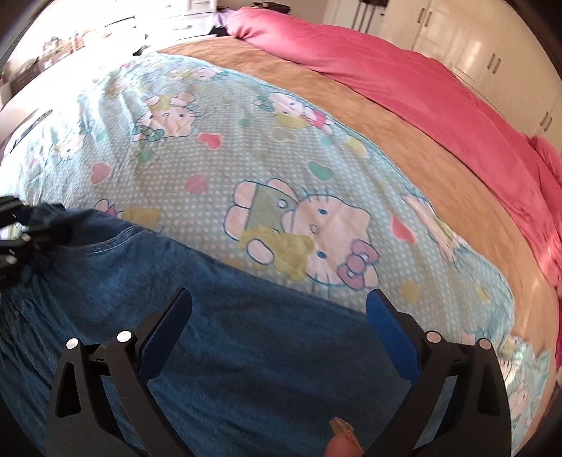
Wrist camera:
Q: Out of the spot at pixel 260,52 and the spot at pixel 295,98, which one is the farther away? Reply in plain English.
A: Depth comparison of the spot at pixel 260,52 and the spot at pixel 295,98: the farther is the spot at pixel 260,52.
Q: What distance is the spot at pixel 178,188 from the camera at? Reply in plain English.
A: From the viewpoint of this photo, the spot at pixel 178,188 is 16.6 cm away.
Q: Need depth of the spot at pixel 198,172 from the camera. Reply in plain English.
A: Measured from the camera, the spot at pixel 198,172 is 17.8 cm away.
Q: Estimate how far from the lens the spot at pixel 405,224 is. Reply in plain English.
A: The z-distance from the camera to the spot at pixel 405,224 is 17.6 cm.
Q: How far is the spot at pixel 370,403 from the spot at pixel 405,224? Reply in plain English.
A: The spot at pixel 405,224 lies at a distance from the spot at pixel 370,403 of about 15.3 cm.
